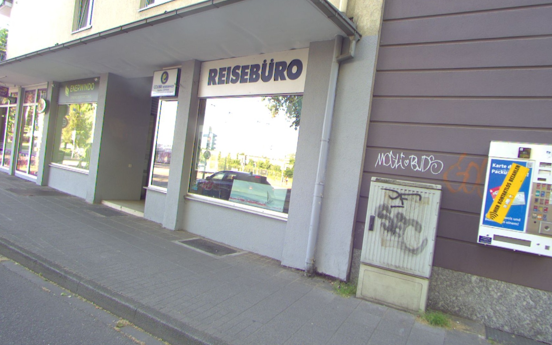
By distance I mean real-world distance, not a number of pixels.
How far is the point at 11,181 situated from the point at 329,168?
11.5 metres

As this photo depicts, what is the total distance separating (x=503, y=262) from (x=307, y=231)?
2.29 meters

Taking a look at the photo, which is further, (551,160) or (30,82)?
(30,82)

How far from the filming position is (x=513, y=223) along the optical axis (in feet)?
10.8

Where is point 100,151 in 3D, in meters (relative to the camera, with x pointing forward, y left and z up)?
(8.65, 4.35, 0.49)

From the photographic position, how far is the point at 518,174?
3.26m

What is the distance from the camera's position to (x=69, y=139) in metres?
11.3

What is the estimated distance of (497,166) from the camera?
11.1 feet

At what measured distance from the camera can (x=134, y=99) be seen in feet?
30.1

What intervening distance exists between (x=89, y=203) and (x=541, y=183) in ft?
29.8

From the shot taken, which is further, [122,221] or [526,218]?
[122,221]

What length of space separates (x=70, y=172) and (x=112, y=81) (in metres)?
3.09

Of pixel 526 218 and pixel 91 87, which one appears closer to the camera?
pixel 526 218

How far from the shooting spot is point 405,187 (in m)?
3.75

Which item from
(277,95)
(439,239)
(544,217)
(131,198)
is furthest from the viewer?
(131,198)

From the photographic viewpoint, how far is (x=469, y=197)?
372 cm

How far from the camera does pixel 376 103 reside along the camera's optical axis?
4.29m

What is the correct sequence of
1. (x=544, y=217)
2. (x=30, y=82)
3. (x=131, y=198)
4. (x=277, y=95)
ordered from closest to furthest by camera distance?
1. (x=544, y=217)
2. (x=277, y=95)
3. (x=131, y=198)
4. (x=30, y=82)

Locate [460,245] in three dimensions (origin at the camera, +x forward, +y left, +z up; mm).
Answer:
(3733, -2069, -788)

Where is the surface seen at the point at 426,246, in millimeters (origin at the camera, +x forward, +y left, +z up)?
(3619, -1621, -776)

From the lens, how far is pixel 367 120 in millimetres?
4275

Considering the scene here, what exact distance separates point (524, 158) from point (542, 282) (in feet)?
4.05

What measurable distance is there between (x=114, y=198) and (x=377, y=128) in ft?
24.0
